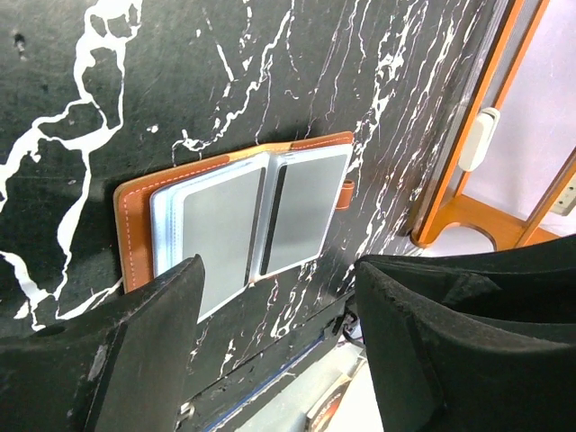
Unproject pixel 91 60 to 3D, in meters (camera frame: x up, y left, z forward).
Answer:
(0.049, 0.059, 0.107)

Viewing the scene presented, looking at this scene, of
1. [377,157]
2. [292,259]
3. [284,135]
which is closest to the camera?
[284,135]

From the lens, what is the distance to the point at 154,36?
119 mm

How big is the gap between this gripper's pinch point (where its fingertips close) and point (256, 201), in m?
0.05

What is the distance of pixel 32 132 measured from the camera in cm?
10.4

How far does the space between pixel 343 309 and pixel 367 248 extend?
114 millimetres

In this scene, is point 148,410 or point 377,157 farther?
point 377,157

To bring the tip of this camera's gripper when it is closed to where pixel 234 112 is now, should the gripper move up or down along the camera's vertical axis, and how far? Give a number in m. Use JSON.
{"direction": "up", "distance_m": 0.068}

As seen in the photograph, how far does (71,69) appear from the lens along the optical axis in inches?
4.11

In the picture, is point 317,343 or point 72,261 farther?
point 317,343

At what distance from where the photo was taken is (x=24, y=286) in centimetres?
12.5

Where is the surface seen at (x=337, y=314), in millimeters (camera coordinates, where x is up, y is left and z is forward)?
(-139, -80, 509)

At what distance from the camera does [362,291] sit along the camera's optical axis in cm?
13.1

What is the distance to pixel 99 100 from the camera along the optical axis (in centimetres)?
11.5

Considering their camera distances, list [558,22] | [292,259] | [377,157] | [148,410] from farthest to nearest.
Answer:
[558,22] > [377,157] > [292,259] > [148,410]

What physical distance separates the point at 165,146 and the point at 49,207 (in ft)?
0.16

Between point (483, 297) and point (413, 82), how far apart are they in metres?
0.21

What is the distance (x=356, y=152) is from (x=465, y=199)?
1.744 ft

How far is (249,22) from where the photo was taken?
0.15 metres

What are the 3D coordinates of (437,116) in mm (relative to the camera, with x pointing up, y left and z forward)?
(123, -189, 424)

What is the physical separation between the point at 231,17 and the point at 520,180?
27.98 inches

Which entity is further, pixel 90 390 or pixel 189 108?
pixel 189 108

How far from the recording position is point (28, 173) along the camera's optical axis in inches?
4.27

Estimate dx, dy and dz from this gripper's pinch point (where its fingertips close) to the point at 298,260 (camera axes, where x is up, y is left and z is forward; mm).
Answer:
(-12, -14, 110)

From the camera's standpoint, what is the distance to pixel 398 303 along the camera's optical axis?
9.3 centimetres

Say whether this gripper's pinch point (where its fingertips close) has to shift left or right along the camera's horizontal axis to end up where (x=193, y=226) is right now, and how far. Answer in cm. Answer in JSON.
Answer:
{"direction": "left", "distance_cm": 3.8}

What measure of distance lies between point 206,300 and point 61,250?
3.37 inches
